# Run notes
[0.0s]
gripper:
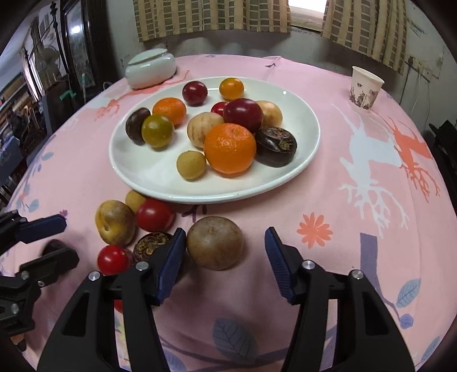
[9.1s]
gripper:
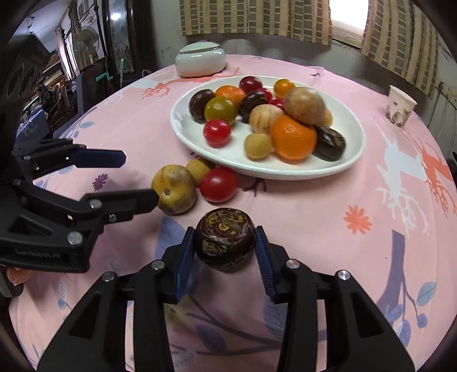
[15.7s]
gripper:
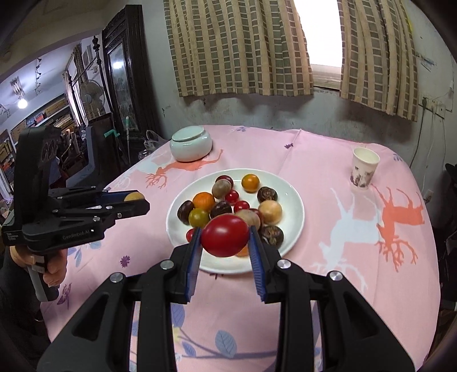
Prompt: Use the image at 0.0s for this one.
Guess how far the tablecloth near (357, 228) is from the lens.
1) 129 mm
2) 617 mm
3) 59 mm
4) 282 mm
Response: 1

